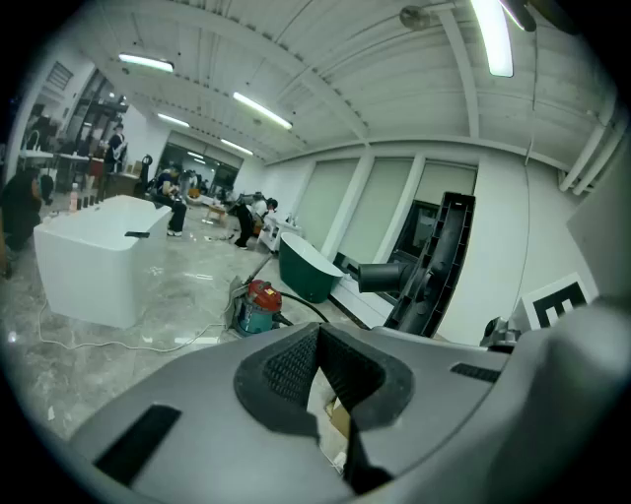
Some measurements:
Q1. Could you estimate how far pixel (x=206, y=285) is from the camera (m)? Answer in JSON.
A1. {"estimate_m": 1.36}

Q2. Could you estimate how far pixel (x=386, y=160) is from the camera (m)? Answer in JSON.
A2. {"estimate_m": 2.21}

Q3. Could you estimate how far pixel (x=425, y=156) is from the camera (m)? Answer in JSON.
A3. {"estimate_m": 1.67}

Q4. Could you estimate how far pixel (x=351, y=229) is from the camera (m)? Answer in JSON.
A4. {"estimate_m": 2.50}

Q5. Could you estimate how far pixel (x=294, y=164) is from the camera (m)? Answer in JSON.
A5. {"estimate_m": 4.21}

